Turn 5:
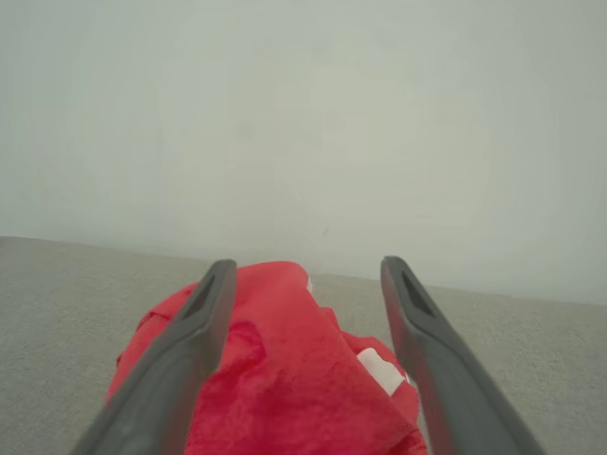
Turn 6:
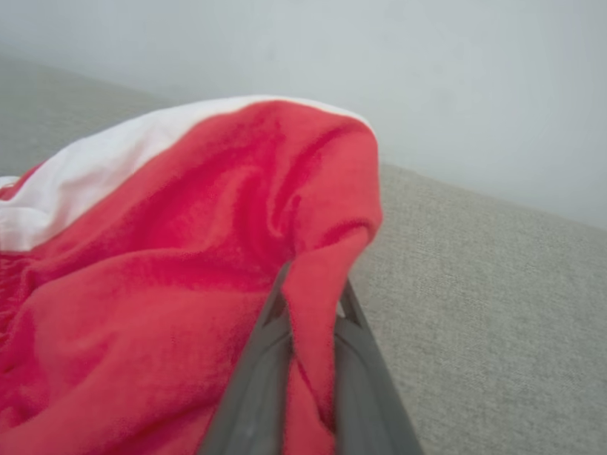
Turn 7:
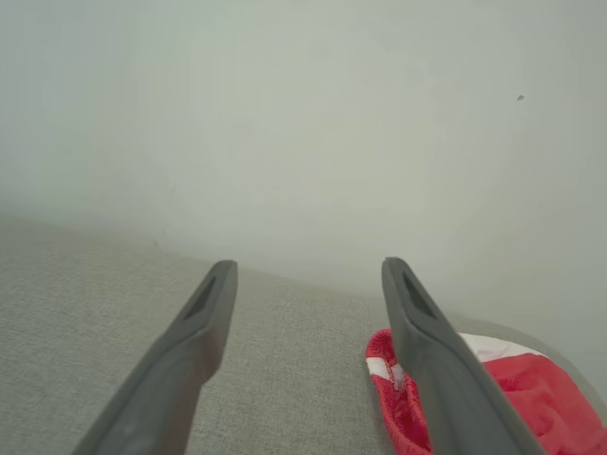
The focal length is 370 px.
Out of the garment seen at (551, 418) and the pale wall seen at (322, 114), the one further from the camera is the pale wall.
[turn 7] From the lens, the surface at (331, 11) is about 38.0 centimetres away.
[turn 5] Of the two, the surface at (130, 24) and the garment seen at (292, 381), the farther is the surface at (130, 24).
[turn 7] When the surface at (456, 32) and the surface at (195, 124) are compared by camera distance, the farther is the surface at (195, 124).
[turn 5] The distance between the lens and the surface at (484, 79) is 44.6 centimetres.
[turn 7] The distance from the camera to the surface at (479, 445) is 5.6 centimetres.
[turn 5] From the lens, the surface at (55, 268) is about 43.1 centimetres away.
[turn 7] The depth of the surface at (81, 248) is 35.2 centimetres.
